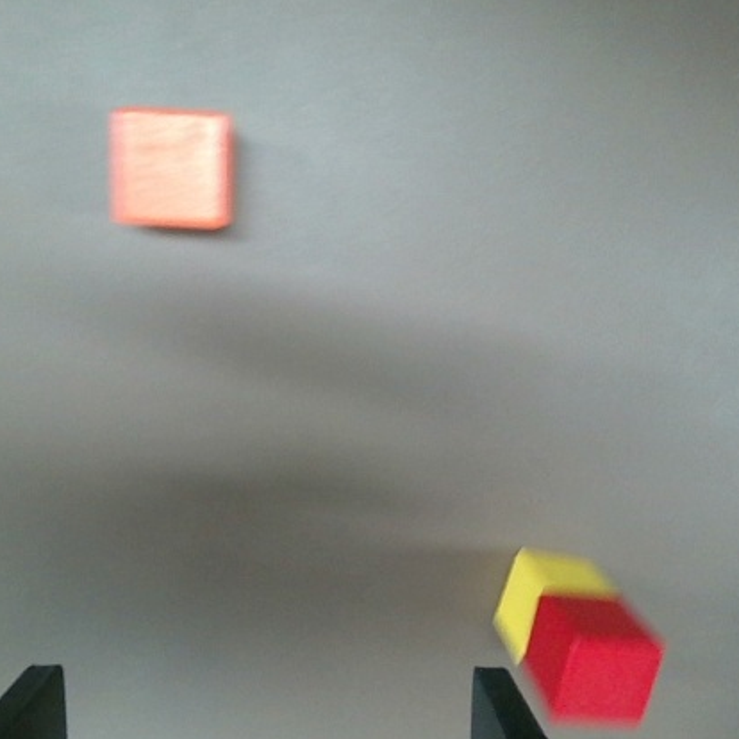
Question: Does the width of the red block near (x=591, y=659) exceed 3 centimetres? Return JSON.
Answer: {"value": true}

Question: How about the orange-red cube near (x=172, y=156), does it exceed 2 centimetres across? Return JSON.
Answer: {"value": true}

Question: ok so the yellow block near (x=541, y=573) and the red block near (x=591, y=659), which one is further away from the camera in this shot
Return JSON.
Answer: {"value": "yellow block"}

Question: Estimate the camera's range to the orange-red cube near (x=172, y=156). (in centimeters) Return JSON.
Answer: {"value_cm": 31.3}

